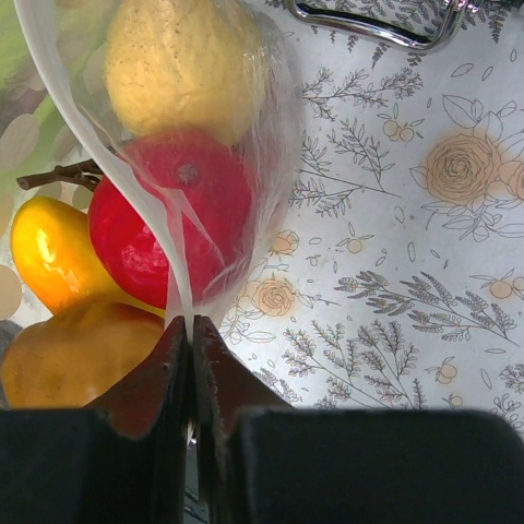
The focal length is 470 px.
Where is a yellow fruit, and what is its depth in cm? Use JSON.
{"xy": [185, 64], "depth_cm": 18.3}
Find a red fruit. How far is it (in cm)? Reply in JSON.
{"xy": [185, 164], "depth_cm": 17.3}
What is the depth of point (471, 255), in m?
0.288
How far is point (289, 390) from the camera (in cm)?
33.7
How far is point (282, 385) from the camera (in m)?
0.339
